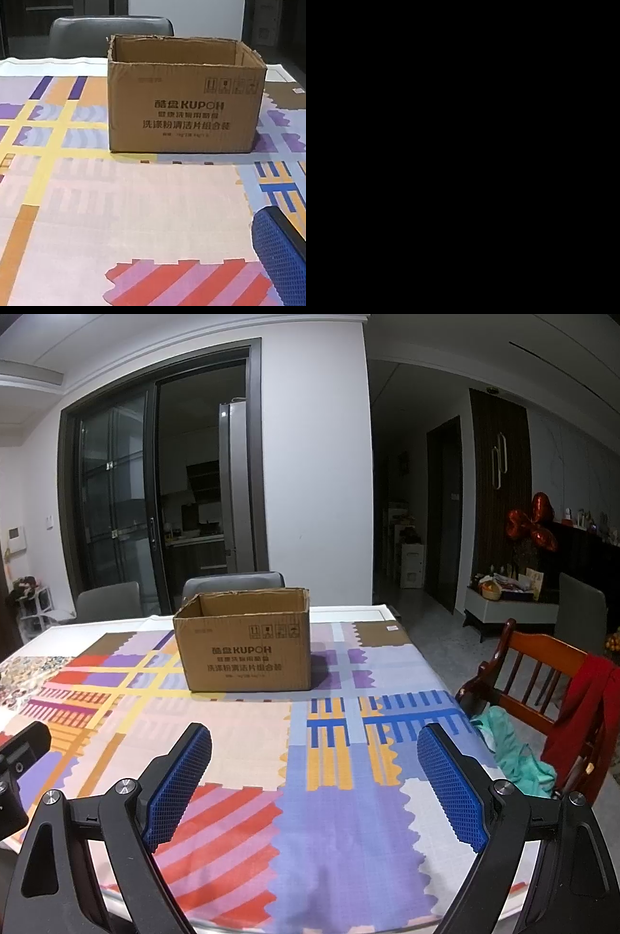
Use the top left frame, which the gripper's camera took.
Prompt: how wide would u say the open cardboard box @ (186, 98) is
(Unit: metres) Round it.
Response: Roughly 0.23 m

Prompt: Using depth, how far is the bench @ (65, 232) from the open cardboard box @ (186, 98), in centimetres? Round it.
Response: Roughly 25 cm

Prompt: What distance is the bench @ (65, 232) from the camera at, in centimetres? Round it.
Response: Roughly 38 cm

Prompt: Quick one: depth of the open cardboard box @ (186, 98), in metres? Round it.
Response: Roughly 0.47 m

